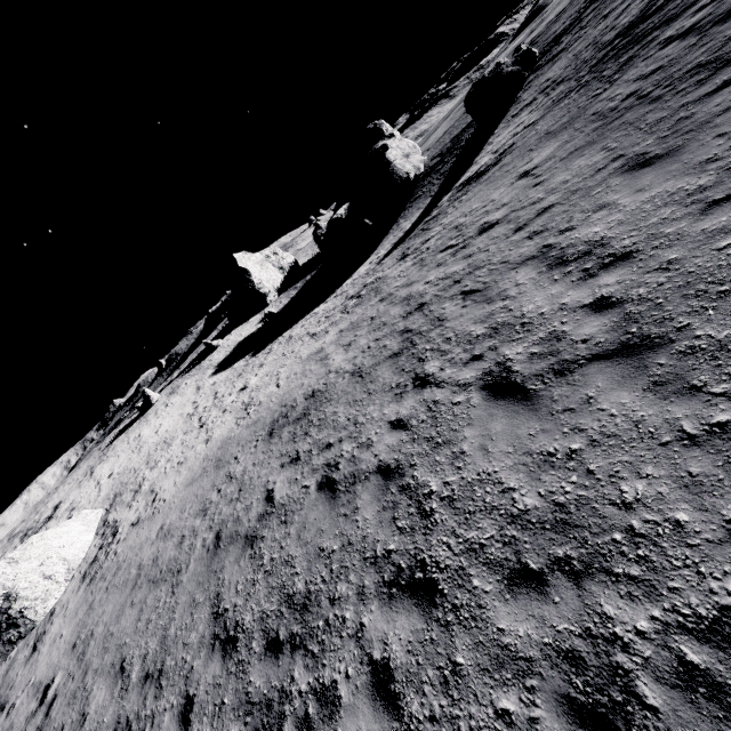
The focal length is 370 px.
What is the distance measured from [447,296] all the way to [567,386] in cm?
577

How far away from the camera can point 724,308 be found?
4125mm

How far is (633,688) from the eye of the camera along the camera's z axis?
8.91 ft

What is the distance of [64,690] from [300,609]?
340 inches

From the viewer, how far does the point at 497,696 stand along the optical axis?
3260mm

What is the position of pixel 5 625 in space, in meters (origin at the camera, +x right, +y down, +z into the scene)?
(-13.06, 9.42, 13.25)

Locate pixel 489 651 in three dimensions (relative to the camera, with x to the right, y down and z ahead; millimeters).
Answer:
(1200, 2770, 3539)

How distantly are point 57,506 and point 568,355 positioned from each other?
112ft

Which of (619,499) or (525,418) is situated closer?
(619,499)

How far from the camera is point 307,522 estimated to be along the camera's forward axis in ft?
23.8

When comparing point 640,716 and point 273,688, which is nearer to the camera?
point 640,716

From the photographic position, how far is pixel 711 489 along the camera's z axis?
3168 mm

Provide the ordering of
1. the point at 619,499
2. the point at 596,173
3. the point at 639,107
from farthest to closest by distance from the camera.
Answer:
the point at 639,107, the point at 596,173, the point at 619,499

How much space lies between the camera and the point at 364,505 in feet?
21.0

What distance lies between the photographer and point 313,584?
5934mm

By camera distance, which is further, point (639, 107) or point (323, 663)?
point (639, 107)

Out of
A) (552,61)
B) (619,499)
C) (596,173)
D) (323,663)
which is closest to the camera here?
(619,499)

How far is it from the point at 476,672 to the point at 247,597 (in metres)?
4.96

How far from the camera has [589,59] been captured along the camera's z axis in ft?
57.6

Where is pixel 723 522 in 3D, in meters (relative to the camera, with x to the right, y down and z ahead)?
(2.91, 1.28, 2.97)

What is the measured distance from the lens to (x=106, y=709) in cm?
750

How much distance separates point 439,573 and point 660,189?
7.38 metres

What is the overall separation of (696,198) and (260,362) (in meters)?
24.4
